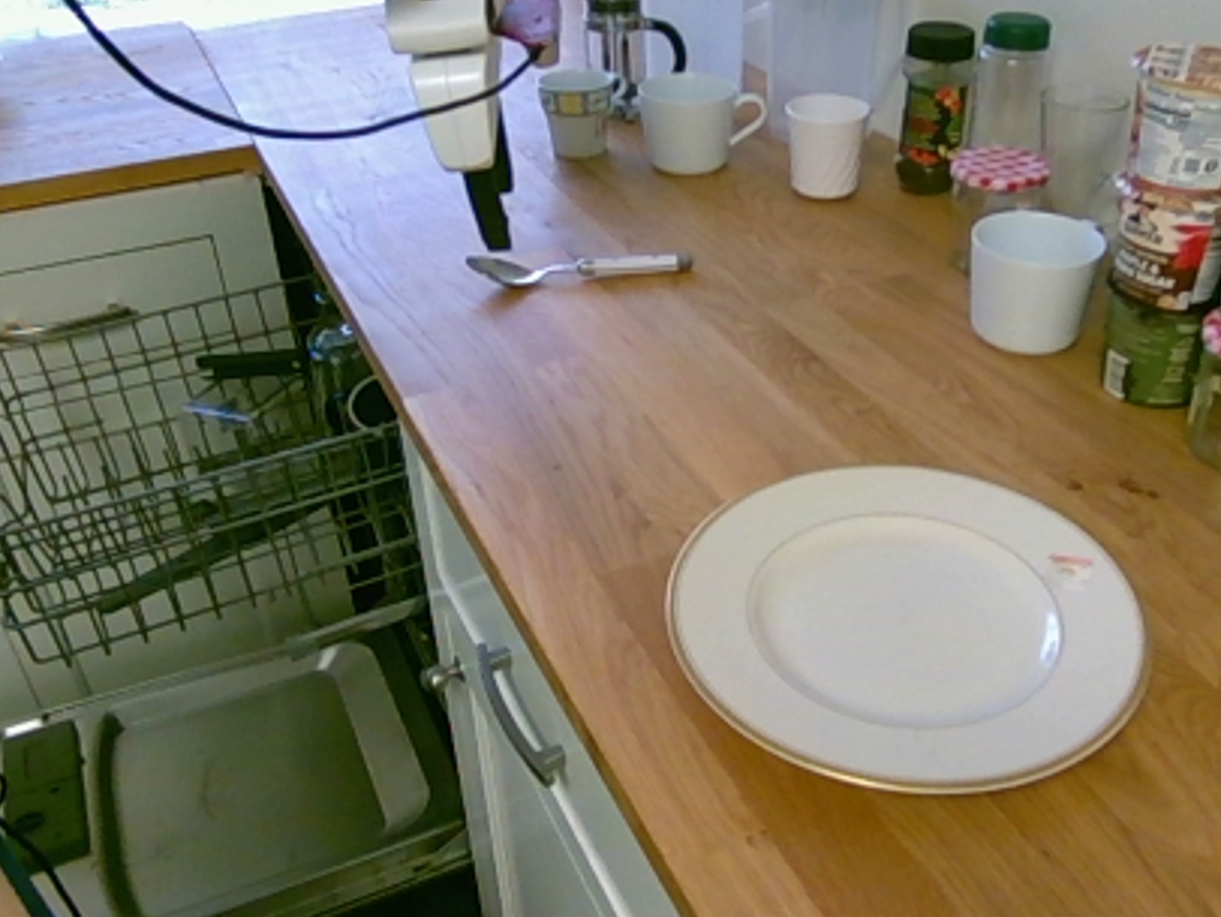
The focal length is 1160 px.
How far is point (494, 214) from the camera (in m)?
0.86
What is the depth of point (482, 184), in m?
0.83
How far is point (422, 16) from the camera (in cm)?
73.3
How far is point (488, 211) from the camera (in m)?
0.85
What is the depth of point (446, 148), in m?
0.77
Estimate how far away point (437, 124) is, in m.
0.76
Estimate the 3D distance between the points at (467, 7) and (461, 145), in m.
0.09
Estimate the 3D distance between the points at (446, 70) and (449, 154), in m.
0.06
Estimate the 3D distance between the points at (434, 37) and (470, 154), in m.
0.08
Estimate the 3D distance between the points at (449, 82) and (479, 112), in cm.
2.6
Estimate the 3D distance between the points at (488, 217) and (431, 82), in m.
0.13
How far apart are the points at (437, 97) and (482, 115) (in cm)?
3.0
